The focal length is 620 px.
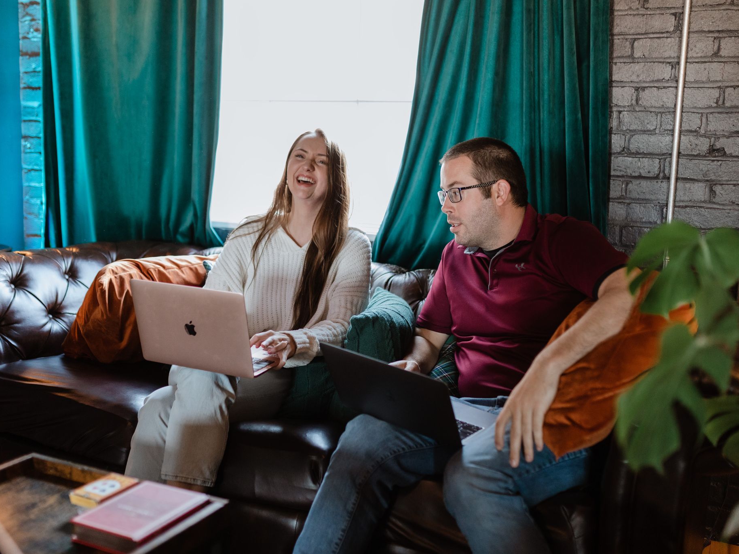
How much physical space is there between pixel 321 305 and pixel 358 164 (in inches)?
37.1

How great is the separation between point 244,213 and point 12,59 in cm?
140

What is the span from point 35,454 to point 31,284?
37.9 inches

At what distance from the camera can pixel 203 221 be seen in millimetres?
2759

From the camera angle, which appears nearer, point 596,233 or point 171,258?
point 596,233

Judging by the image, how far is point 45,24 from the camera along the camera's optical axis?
2897mm

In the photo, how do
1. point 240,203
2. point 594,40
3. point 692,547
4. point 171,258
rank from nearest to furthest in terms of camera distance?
point 692,547 → point 594,40 → point 171,258 → point 240,203

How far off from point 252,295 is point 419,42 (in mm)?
1120

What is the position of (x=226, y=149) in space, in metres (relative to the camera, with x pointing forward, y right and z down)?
(2.93, -0.67, -0.60)

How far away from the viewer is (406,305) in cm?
193

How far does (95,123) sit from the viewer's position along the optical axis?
290cm

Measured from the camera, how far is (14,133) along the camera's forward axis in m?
3.11

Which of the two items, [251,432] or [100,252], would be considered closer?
[251,432]

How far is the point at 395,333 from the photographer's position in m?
1.72

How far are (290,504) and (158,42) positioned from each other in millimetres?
2141

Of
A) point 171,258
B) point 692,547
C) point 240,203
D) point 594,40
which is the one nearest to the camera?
point 692,547

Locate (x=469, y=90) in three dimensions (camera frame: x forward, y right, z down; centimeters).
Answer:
(222, 36, -67)

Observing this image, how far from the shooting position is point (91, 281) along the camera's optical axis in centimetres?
238

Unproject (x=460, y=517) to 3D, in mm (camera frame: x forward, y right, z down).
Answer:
(1282, 187, 497)

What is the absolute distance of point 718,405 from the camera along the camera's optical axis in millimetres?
649

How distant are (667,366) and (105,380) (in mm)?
1763

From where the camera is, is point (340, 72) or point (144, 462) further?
point (340, 72)

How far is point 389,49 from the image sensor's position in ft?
8.40
